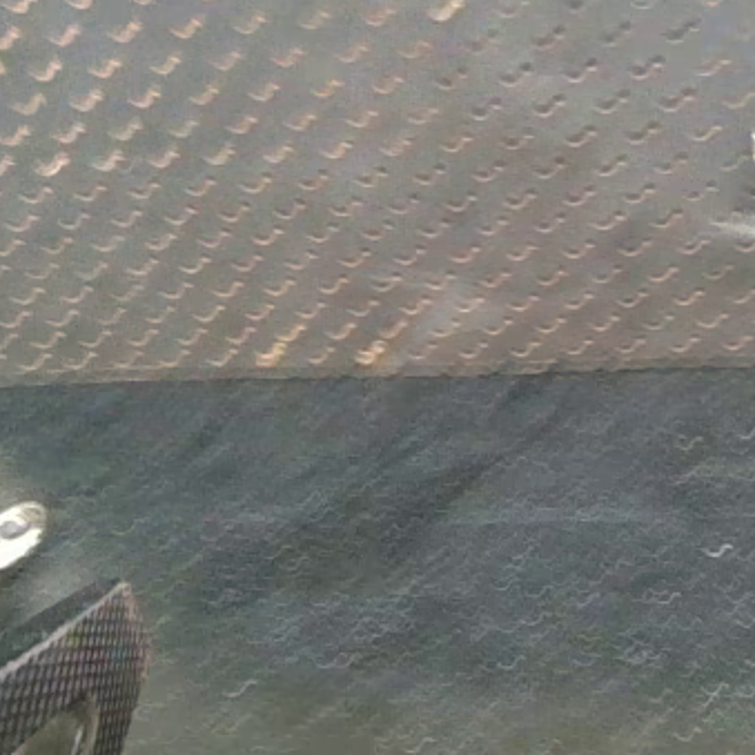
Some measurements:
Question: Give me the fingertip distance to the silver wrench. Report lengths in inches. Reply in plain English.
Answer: Around 11.6 inches, I'd say.

